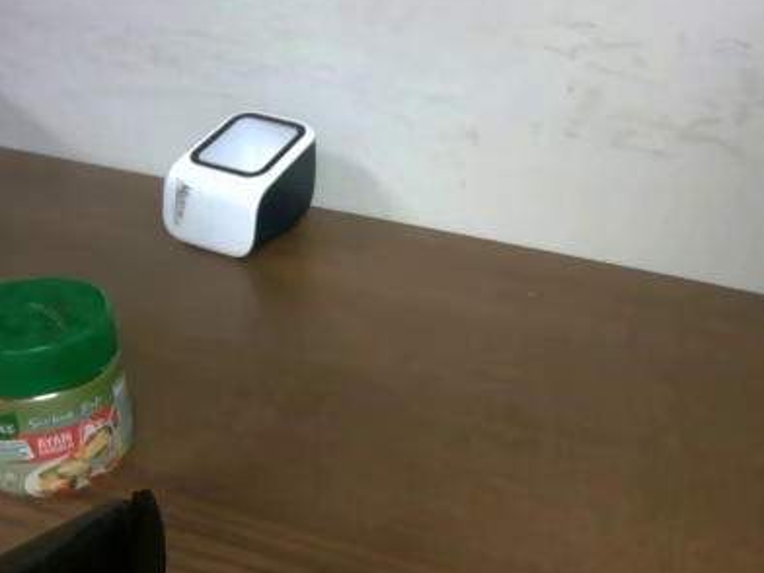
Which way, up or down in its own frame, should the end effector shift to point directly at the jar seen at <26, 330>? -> Move down.
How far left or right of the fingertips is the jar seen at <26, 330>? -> Probably 7.3 inches left.
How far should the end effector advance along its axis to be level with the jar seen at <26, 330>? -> 6.5 inches forward.
